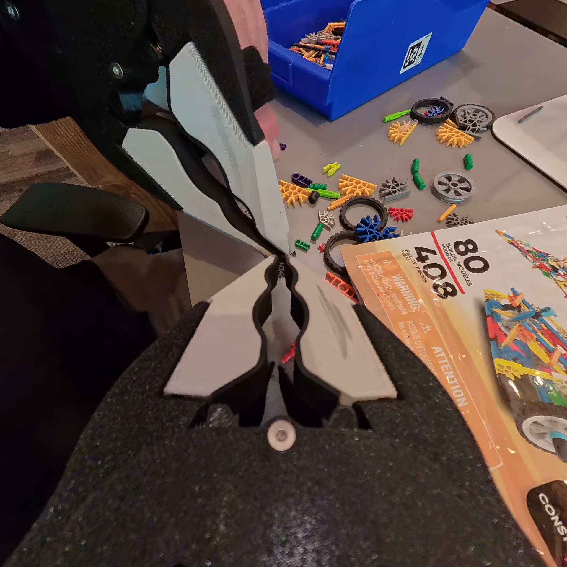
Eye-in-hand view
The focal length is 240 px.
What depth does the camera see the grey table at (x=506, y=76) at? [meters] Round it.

About 0.32 m.

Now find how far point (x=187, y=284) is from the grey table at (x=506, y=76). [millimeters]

About 514 mm.

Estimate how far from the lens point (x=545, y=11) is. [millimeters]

About 396 mm.

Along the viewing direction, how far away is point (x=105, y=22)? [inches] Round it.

About 3 in.

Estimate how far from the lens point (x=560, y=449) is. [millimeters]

About 138 mm.

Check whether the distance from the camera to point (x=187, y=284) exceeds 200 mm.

Yes.

